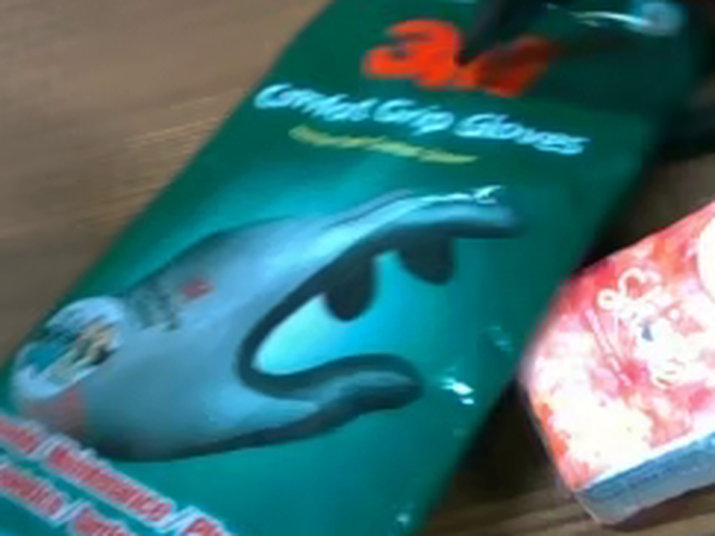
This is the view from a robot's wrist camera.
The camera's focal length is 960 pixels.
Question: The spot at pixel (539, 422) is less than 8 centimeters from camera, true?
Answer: No.

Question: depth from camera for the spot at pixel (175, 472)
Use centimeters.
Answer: About 20.5 centimeters.

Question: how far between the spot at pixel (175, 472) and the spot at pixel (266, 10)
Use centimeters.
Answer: About 20.3 centimeters.

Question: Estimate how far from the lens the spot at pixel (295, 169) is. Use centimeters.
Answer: About 25.2 centimeters.

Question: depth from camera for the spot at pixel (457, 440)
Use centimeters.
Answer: About 20.0 centimeters.

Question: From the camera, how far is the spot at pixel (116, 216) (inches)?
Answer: About 11.9 inches.

